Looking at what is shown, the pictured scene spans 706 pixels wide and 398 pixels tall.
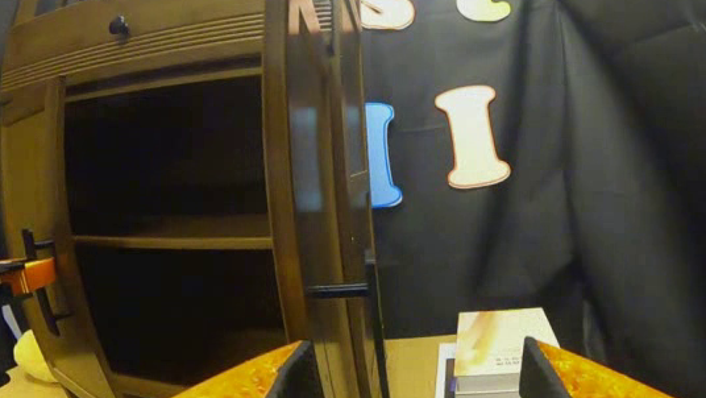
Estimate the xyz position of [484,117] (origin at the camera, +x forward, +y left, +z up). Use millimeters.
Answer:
(1168, -380, 268)

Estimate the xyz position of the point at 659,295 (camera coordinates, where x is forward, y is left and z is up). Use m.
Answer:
(0.723, -0.651, -0.258)

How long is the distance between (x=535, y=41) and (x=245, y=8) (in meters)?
1.021

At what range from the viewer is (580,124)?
983 mm

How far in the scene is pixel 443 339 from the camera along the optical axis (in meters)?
1.002

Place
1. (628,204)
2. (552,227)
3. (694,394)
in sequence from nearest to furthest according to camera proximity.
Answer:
(694,394)
(628,204)
(552,227)

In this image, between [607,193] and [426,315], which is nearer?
[607,193]

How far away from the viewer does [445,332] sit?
121.1 centimetres

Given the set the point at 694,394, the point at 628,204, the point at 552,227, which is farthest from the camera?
the point at 552,227

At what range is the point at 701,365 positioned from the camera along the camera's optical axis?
1.891 ft

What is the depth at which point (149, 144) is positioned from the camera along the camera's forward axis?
82.1cm

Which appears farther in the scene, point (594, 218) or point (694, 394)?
point (594, 218)

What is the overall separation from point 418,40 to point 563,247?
0.833m

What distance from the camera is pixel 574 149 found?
1025 mm

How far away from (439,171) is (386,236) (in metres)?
0.261

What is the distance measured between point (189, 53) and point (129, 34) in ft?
0.358

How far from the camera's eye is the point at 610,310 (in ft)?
2.940

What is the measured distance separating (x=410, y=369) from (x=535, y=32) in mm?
1145

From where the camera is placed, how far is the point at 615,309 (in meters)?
0.871

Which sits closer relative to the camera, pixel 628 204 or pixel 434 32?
pixel 628 204

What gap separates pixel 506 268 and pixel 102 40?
1.167m

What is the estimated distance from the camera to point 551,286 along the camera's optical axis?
1.143m

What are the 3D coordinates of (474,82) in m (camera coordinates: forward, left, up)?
(1.172, -0.357, 0.393)
